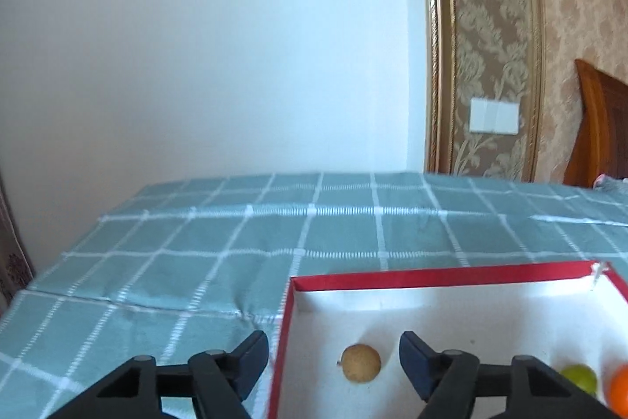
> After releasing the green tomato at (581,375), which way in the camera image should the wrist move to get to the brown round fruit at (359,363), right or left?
left
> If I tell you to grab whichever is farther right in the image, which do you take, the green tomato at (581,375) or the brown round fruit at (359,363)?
the green tomato
